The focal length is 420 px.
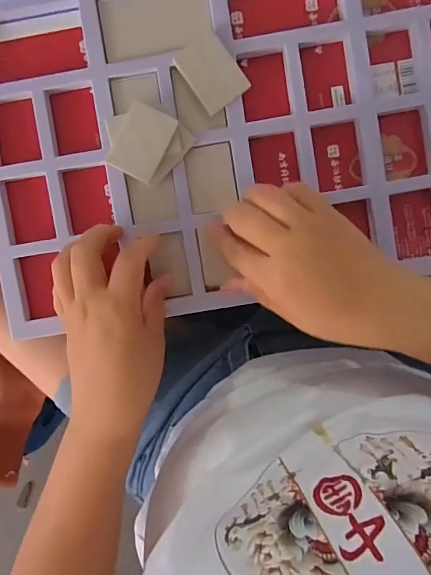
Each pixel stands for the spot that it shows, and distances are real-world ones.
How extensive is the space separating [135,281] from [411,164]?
0.796ft

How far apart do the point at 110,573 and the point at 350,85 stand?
16.13 inches

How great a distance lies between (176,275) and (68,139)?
143mm

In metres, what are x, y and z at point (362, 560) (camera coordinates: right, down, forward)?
(0.063, 0.118, 0.195)

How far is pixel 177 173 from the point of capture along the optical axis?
0.336 meters

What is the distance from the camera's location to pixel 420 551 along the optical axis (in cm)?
18.4

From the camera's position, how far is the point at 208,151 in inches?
13.23

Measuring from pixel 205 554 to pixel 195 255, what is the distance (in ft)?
0.670

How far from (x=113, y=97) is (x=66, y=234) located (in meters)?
0.118

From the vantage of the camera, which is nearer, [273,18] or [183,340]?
[273,18]

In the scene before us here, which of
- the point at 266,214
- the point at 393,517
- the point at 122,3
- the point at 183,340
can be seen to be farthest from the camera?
the point at 183,340

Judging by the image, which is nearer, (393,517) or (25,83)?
(393,517)

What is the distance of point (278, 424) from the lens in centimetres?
29.9

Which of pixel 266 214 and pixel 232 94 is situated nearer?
pixel 266 214

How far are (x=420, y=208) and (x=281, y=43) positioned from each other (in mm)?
175

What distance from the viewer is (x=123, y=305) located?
27.6cm

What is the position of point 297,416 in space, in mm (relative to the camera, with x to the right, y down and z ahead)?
(55, 88, 300)

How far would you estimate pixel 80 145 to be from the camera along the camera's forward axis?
1.087 ft

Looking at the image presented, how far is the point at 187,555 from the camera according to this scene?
0.734 feet

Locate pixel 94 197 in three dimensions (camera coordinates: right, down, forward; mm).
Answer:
(-104, -77, 345)

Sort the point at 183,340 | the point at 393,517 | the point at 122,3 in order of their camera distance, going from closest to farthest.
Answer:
the point at 393,517 < the point at 122,3 < the point at 183,340

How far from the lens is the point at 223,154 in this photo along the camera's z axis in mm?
337

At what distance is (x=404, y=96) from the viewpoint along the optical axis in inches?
13.69
